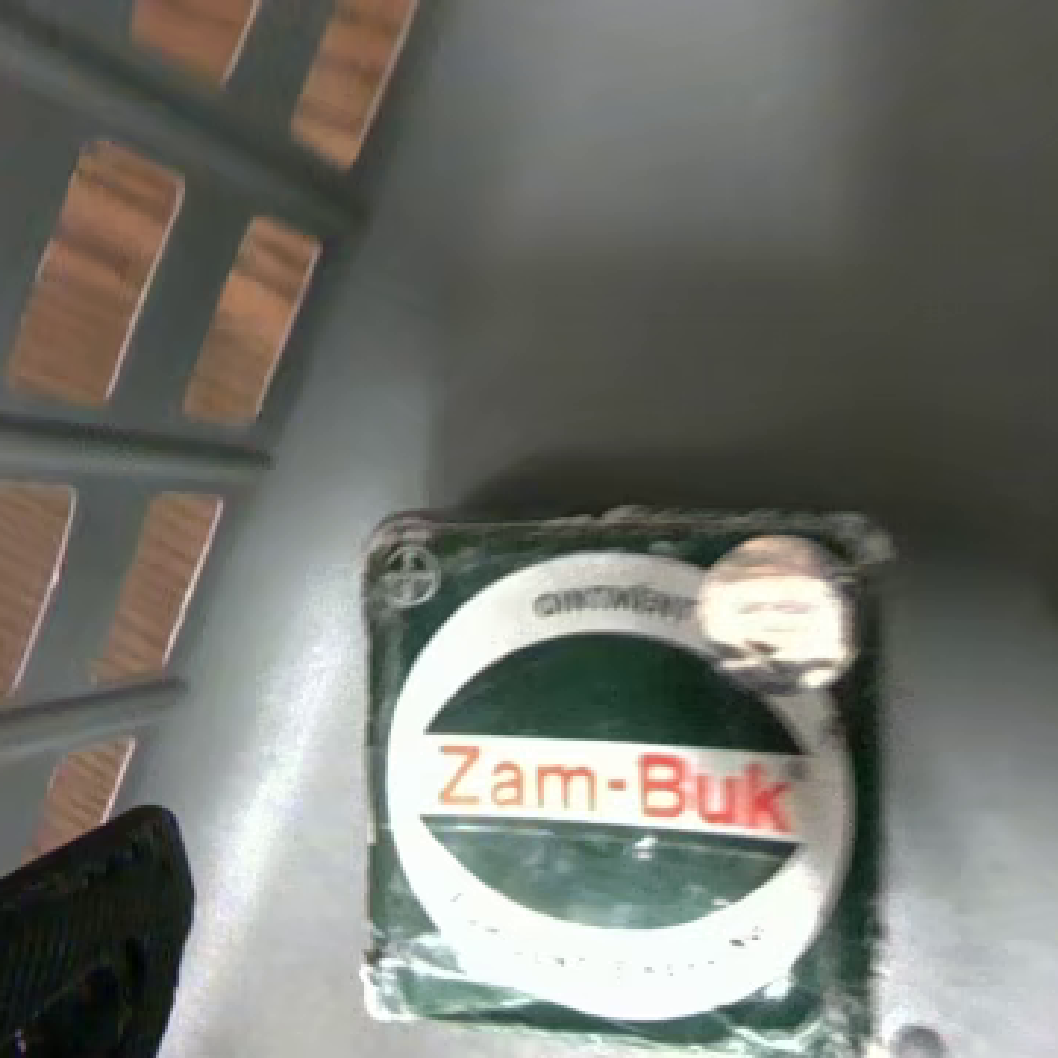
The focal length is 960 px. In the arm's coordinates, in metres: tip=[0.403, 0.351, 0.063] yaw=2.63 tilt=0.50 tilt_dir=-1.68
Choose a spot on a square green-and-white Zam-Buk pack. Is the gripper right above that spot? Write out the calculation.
Square green-and-white Zam-Buk pack: at (627, 777)
Spot straight below the gripper: (648, 837)
Gap right in the image ≈ -0.003 m
Gap up in the image ≈ 0.007 m
Image right, in the arm's axes = (cos(yaw), sin(yaw)) = (cos(2.63), sin(2.63)) = (-0.872, 0.490)
Image up, in the arm's axes = (-sin(yaw), cos(yaw)) = (-0.490, -0.872)
Move = gap right × image right + gap up × image up = -0.003 × (-0.872, 0.490) + 0.007 × (-0.490, -0.872) = (-0.001, -0.008) m
New position = tip + move = (0.403, 0.351) + (-0.001, -0.008) = (0.402, 0.343) m
Length of the move = √((-0.001)² + (-0.008)²) = 0.008 m
Lined up (within 0.02 m)? 0.008 < 0.02, so yes
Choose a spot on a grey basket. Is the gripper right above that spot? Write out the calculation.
Grey basket: at (48, 442)
Spot straight below the gripper: (648, 837)
Gap right in the image ≈ -0.059 m
Gap up in the image ≈ 0.042 m
Image right, in the arm's axes = (cos(yaw), sin(yaw)) = (cos(2.63), sin(2.63)) = (-0.872, 0.490)
Image up, in the arm's axes = (-sin(yaw), cos(yaw)) = (-0.490, -0.872)
Move = gap right × image right + gap up × image up = -0.059 × (-0.872, 0.490) + 0.042 × (-0.490, -0.872) = (0.031, -0.066) m
New position = tip + move = (0.403, 0.351) + (0.031, -0.066) = (0.434, 0.285) m
Length of the move = √(0.031² + (-0.066)²) = 0.073 m
Lined up (within 0.02 m)? 0.073 ≥ 0.02, so no
